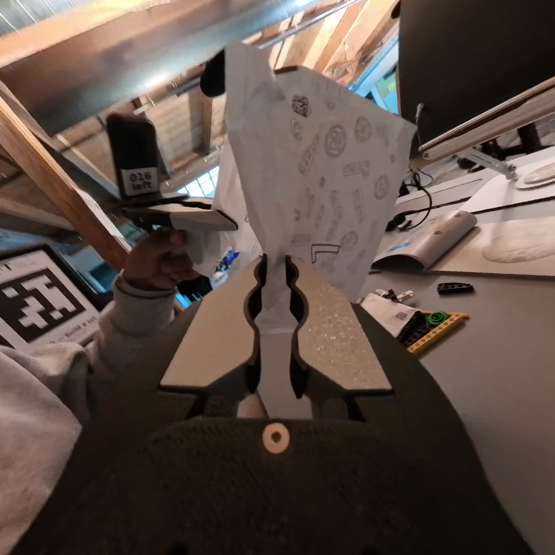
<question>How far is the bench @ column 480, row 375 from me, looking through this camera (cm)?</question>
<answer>20.6 cm</answer>
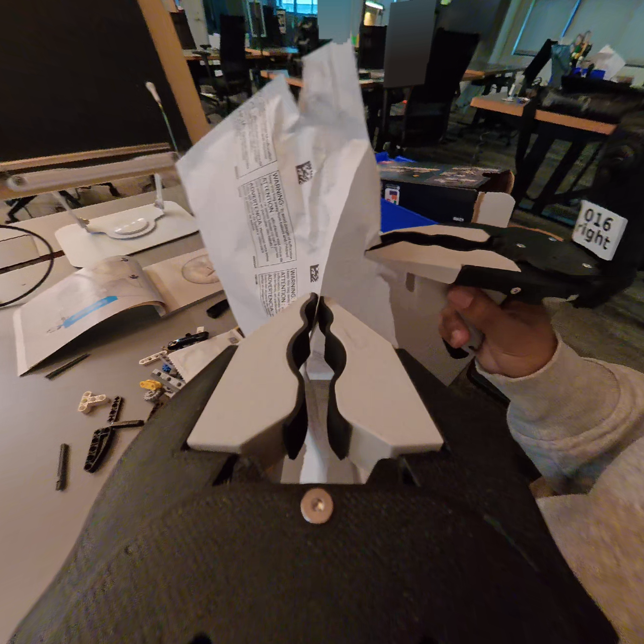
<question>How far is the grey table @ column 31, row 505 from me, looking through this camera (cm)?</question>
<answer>23.3 cm</answer>
